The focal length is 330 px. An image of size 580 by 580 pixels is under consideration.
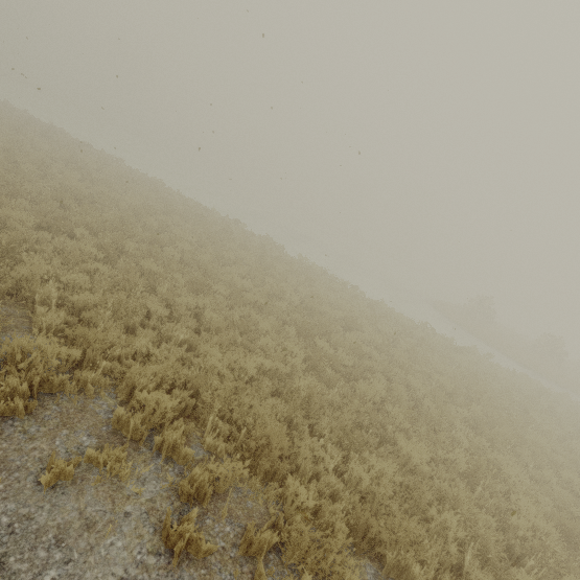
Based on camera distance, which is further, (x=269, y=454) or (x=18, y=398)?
(x=269, y=454)

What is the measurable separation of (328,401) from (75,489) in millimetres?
4787

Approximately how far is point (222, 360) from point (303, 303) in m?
6.86

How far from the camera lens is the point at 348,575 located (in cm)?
335

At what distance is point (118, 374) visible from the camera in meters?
4.97

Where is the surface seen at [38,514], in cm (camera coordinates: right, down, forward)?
(-236, 210, 304)

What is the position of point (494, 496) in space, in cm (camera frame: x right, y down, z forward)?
(402, 407, 647)

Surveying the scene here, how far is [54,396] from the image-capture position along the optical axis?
14.0 ft

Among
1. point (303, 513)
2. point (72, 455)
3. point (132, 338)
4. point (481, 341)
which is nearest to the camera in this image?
point (303, 513)

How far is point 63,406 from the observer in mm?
4208

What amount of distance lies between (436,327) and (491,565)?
18706 mm

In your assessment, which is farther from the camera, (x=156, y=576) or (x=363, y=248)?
(x=363, y=248)

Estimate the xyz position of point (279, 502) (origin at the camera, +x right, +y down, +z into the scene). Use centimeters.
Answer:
(-14, 283, 437)

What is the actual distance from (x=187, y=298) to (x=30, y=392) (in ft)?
13.2

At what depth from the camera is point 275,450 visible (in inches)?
177

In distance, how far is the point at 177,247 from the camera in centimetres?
1194

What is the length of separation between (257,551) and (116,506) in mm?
1571

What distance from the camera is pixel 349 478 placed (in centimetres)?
523

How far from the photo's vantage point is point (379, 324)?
13.6 m

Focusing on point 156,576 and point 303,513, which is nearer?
point 303,513

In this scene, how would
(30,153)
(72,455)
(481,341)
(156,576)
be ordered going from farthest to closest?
(481,341) > (30,153) > (72,455) > (156,576)

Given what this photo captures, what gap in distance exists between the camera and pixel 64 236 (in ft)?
27.4

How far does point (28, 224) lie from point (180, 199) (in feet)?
46.8
